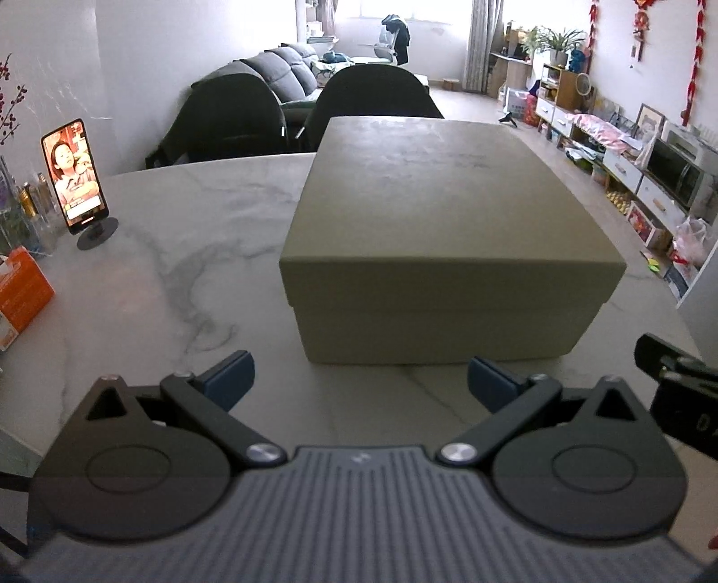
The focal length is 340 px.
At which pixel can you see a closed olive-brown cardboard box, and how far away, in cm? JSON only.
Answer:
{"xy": [444, 224], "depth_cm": 20.7}

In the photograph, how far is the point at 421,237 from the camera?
197 mm

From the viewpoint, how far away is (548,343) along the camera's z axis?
9.65 inches

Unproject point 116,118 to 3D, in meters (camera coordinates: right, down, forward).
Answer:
(-0.736, -0.481, 0.713)

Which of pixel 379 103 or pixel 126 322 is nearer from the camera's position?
pixel 126 322

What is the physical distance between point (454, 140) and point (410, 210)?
0.160m

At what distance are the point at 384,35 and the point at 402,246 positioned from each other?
4.388 metres

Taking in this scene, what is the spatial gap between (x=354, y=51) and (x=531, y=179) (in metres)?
4.593

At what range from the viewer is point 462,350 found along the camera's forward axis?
25.0 centimetres

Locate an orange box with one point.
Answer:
(20, 296)

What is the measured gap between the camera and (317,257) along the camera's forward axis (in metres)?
0.185

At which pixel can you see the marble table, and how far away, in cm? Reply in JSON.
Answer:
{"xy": [180, 251], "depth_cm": 38.1}

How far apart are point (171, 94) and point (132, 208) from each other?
86.4 centimetres

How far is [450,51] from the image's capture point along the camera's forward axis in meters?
3.724

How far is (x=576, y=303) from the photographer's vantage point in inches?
8.26

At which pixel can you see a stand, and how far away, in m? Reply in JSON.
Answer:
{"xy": [97, 234], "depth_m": 0.413}

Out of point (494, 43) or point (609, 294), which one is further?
point (494, 43)

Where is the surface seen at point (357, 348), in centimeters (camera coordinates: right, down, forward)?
(-0.3, 5.2, 24.6)

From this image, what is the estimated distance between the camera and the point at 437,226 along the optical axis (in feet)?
0.674

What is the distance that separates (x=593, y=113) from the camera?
2187mm

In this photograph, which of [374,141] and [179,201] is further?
[179,201]
